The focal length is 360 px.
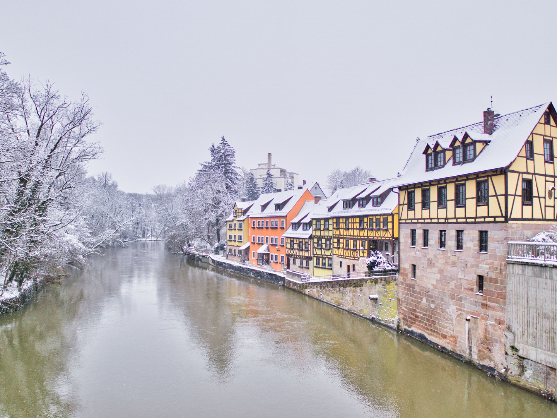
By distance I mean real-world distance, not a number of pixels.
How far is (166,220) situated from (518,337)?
5794 centimetres

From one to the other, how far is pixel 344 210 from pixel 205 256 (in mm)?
26343

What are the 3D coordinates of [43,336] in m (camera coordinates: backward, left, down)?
(-17.69, 11.45, 6.23)

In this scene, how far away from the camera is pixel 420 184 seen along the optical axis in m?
17.4

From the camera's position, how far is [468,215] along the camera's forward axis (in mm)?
14609

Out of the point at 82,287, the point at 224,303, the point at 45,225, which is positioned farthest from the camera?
the point at 82,287

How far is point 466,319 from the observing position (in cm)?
1430

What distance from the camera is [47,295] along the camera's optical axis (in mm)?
26803

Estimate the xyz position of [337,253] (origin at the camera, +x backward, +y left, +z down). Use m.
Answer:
(-28.17, -4.62, 3.48)

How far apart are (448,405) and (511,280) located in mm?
4801

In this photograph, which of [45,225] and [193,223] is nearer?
[45,225]

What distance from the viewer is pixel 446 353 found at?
50.2 feet

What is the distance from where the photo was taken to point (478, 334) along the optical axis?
1380 centimetres

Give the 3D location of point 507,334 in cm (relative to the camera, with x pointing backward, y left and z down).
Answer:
(-1268, -802, 440)

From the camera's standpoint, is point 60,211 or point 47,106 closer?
point 47,106

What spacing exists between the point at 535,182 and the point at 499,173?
1745 millimetres

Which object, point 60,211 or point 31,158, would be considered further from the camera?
point 60,211

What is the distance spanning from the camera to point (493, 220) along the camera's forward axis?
532 inches

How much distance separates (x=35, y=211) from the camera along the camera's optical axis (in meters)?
21.7

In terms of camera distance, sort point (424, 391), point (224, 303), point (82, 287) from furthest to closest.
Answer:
point (82, 287), point (224, 303), point (424, 391)

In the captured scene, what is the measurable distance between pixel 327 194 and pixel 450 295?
161 feet

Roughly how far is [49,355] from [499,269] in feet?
60.1

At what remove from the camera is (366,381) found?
44.2ft
